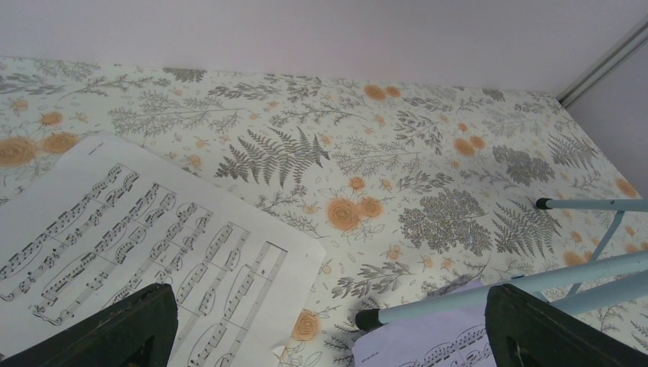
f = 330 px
- Tell me: the surface at 236,134 or the surface at 89,144, which is nearer the camera?
1) the surface at 236,134 2) the surface at 89,144
- 2
- is the surface at 247,270 closer than 0.4 m to the camera
1) No 2) Yes
- 2
- What's the camera depth reading for the surface at 133,125?
1) 0.40 m 2) 0.76 m
- 1
- Estimate the distance between the camera and the surface at 473,281.
1) 0.21 m 2) 0.42 m 3) 0.11 m
- 2
- Measure the surface at 236,134 to the surface at 388,166, straight line.
1) 0.22 m 2) 0.16 m 3) 0.11 m
- 1
